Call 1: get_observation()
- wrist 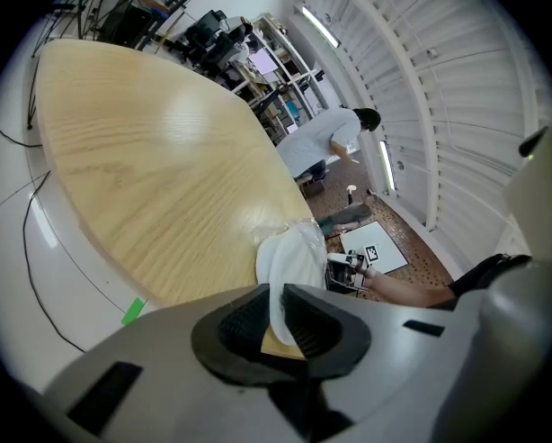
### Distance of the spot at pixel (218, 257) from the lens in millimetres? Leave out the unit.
106

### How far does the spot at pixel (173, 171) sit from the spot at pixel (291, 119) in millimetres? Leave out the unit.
3278

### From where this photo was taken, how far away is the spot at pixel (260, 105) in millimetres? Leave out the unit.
1572

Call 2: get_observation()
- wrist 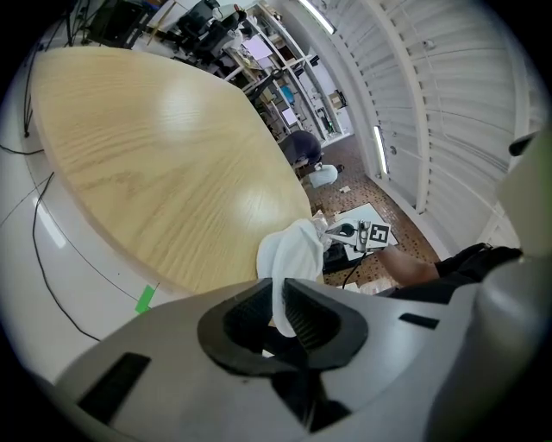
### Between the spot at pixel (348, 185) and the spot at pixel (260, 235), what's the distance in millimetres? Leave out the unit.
4685

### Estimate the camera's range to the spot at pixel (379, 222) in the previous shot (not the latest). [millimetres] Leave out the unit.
2929

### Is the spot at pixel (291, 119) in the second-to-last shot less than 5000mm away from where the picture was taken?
Yes

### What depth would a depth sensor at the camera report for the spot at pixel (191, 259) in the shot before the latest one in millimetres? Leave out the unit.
84

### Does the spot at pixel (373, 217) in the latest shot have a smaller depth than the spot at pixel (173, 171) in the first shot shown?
No

